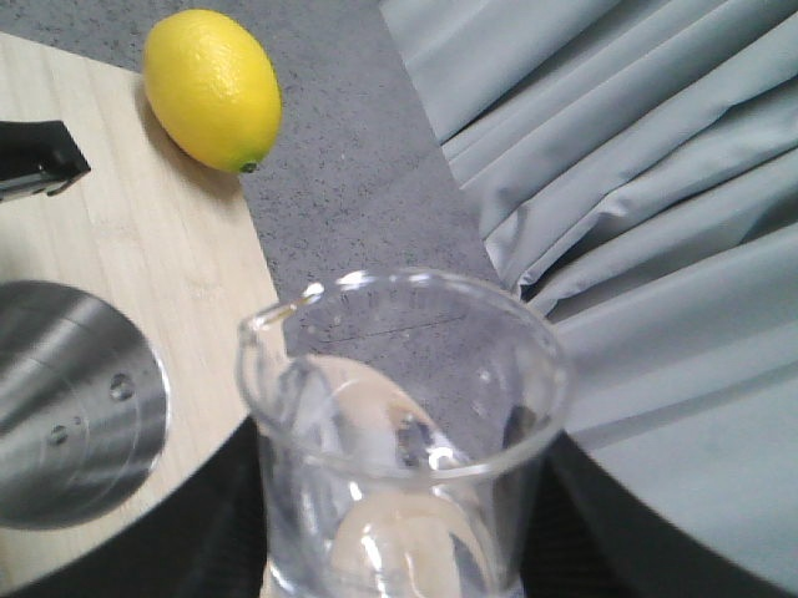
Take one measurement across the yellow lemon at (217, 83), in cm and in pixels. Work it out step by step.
Actual span ≈ 6.6 cm
Edge pixels: (168, 133), (258, 43)
Apparent span = √((258 − 168)² + (133 − 43)²) = 127 px
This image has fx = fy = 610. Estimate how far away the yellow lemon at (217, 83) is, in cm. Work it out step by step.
Depth = focal length × actual span / apparent span = 610 × 6.6 / 127 = 31.7 cm
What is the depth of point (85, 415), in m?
0.128
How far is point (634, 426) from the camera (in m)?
0.596
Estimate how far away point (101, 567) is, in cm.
6.6
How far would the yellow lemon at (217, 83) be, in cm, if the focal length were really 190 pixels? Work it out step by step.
Depth = focal length × actual span / apparent span = 190 × 6.6 / 127 = 9.9 cm
